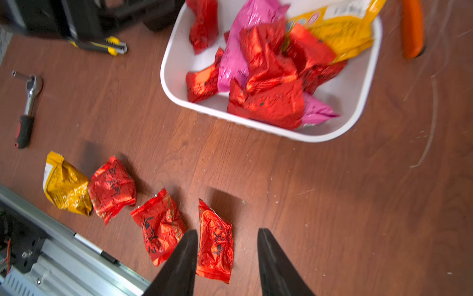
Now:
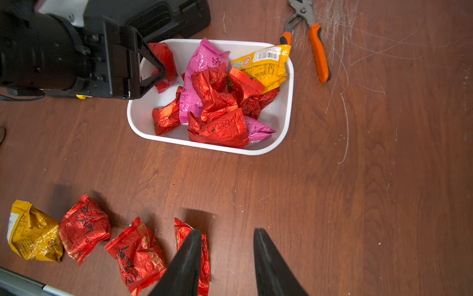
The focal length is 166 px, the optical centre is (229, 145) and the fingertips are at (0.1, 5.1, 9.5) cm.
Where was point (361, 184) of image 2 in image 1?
[439, 197]
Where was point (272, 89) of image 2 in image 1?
[344, 59]
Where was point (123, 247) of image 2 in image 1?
[148, 217]
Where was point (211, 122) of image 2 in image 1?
[260, 94]
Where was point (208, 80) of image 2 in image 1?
[263, 38]
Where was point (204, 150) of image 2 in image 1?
[240, 127]
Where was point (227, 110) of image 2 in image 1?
[281, 80]
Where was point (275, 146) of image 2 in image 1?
[339, 133]
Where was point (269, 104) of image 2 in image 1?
[329, 80]
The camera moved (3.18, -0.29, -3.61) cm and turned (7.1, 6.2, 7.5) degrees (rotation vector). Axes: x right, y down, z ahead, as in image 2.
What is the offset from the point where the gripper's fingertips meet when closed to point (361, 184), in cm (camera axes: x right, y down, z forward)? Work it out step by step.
Same point in image 1: (439, 197)
Lens distortion: small
Corrected for the turn = (439, 197) rotated by (-7.1, -6.2, -7.5) degrees = (409, 188)
Parallax in x = 409 - 361 = 48 px
Pixels from centre = 409 - 229 = 180 px
Depth = (focal length * move right - pixels from centre * move ahead) / parallax = (166 * 3.18 - 180 * (-3.61)) / 48 = (527.88 - (-649.8)) / 48 = 1177.68 / 48 = 24.5 cm
Right of the camera ≈ 19.6 cm
Down from the camera ≈ 5.4 cm
From the fingertips = (right, down, depth) - fingertips = (19.6, 5.4, 24.5) - (0.1, 5.1, 9.5) = (19.5, 0.3, 15.0) cm
Between the fingers? no
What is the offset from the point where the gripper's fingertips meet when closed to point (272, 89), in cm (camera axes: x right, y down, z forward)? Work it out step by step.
Same point in image 1: (344, 59)
Lens distortion: small
Corrected for the turn = (344, 59) rotated by (-7.1, -6.2, -7.5) degrees = (305, 76)
Parallax in x = 305 - 272 = 33 px
Pixels from centre = 305 - 229 = 76 px
Depth = (focal length * move right - pixels from centre * move ahead) / parallax = (166 * 3.18 - 76 * (-3.61)) / 33 = (527.88 - (-274.36)) / 33 = 802.24 / 33 = 24.3 cm
Right of the camera ≈ 6.4 cm
Down from the camera ≈ -7.7 cm
From the fingertips = (right, down, depth) - fingertips = (6.4, -7.7, 24.3) - (0.1, 5.1, 9.5) = (6.3, -12.8, 14.8) cm
Between the fingers? no
